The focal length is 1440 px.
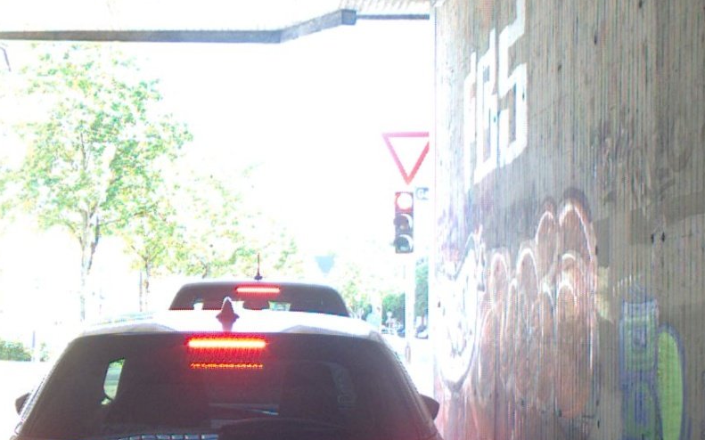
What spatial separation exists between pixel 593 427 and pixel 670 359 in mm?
1709

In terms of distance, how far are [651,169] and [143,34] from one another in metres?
10.9

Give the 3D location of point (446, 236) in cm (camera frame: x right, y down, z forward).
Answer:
(98, 17, 1515)

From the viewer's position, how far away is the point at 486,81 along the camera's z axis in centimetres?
1286

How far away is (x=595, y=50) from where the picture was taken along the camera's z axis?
355 inches

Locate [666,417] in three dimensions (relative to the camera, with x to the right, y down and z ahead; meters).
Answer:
(1.62, 0.97, 7.45)

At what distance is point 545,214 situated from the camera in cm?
1042

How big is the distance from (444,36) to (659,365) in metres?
8.28

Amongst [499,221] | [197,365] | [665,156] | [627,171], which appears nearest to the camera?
[197,365]

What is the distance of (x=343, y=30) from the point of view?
1698 centimetres

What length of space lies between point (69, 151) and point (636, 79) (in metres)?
51.0

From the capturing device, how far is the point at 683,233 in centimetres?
723

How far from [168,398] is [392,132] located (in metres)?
14.7

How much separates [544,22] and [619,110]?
7.33 ft

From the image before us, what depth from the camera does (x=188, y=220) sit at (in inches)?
2435

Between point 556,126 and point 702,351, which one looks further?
point 556,126

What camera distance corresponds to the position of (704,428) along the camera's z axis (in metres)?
6.85

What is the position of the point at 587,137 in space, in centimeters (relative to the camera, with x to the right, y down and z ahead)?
(148, -49, 921)

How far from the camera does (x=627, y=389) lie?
26.9 ft

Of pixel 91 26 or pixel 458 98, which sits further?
pixel 91 26

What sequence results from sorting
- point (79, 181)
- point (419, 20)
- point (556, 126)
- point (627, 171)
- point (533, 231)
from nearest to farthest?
point (627, 171) → point (556, 126) → point (533, 231) → point (419, 20) → point (79, 181)

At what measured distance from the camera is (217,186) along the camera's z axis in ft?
258

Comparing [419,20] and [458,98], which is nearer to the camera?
[458,98]
